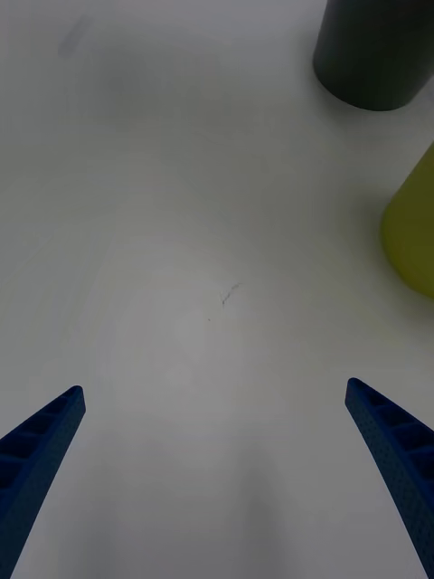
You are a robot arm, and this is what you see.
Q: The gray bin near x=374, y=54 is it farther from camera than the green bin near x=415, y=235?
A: yes
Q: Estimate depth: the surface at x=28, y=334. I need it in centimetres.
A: Approximately 31.7 centimetres.
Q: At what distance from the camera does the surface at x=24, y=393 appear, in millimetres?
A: It's roughly 298 millimetres from the lens.
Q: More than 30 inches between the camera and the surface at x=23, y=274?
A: no
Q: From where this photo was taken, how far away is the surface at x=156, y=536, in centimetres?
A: That's 27.2 centimetres.
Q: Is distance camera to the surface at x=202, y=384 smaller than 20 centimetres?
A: no
